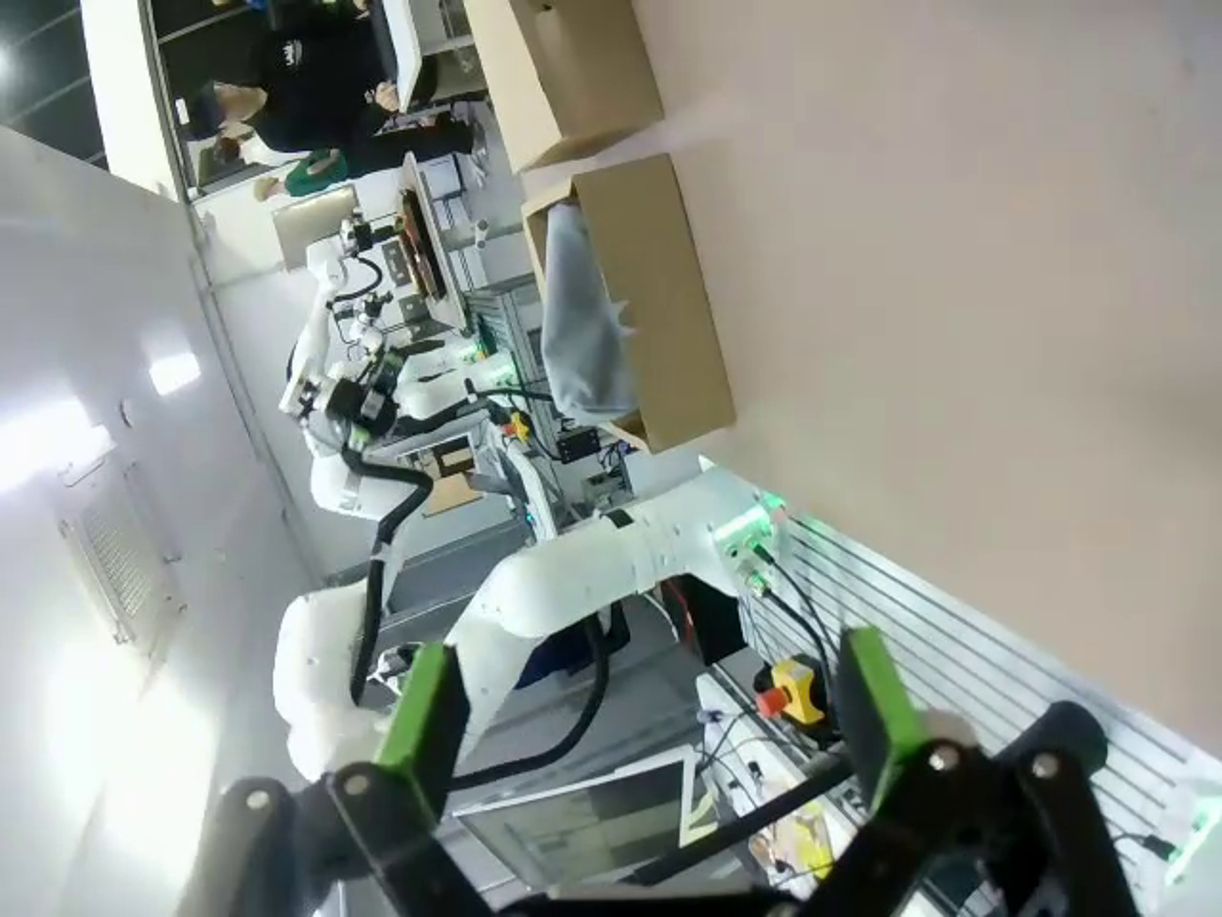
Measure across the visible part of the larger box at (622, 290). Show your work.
Actual size: about 23.4 cm
Endpoints: (592, 173), (664, 448)
Apparent size = sqrt((664 - 592)^2 + (448 - 173)^2) = 284 px
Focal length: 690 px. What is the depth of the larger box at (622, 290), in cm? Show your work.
Distance from the camera = focal length * actual size / apparent size = 690 * 23.4 / 284 = 56.9 cm
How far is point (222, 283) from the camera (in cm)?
496.9
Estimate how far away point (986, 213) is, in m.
0.269
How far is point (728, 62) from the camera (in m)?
0.396
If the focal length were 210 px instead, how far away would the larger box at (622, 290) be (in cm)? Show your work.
Distance from the camera = focal length * actual size / apparent size = 210 * 23.4 / 284 = 17.3 cm
